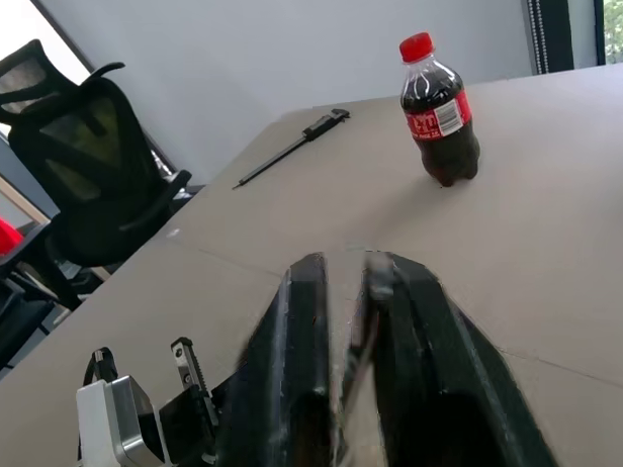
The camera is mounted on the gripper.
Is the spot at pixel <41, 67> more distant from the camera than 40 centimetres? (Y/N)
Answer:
Y
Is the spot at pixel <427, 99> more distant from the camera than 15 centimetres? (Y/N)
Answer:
Y
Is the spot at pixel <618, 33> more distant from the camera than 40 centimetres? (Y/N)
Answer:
Y
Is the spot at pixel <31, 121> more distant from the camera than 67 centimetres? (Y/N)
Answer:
Y
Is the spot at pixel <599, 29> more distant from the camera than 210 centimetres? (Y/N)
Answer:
N
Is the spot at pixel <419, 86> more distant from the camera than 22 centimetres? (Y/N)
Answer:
Y
